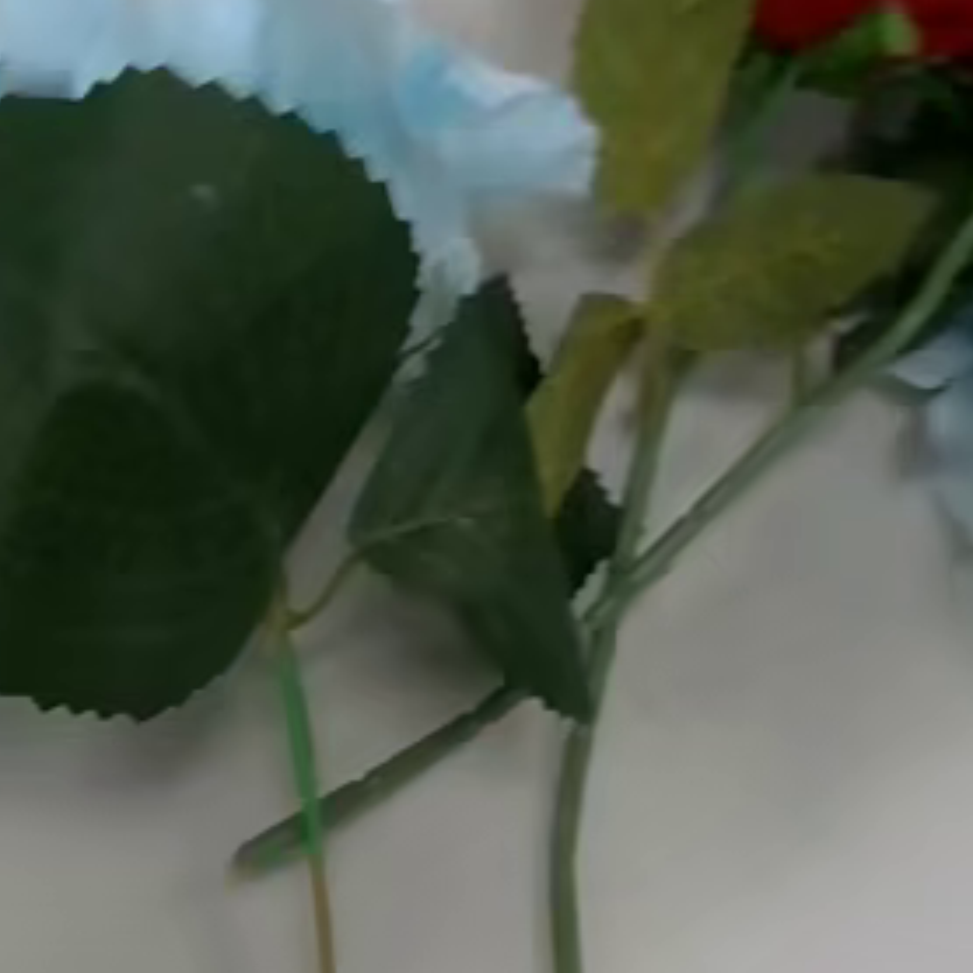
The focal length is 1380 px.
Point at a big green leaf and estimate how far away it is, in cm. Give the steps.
Location: (771, 267)
Edges: (670, 334), (897, 183)
Size in the image = sqrt((897 - 670)**2 + (334 - 183)**2) = 273 px
Actual size ~ 5.3 cm
Depth = focal length * actual size / size in the image = 1380 * 5.3 / 273 = 26.8 cm
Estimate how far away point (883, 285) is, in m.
0.325
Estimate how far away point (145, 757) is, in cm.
27.1
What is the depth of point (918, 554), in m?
0.360
